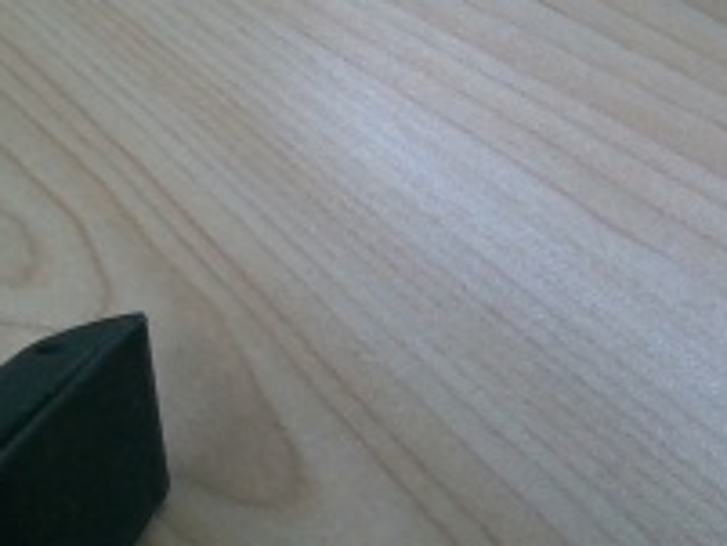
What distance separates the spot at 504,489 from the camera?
Looks like 0.093 m.

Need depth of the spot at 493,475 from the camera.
0.094 m.

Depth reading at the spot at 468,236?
Somewhere near 0.110 m.

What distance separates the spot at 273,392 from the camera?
It's roughly 0.103 m from the lens.

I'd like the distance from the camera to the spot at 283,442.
It's 0.100 m away.

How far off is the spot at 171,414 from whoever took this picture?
The camera is 0.104 m from the spot at 171,414.

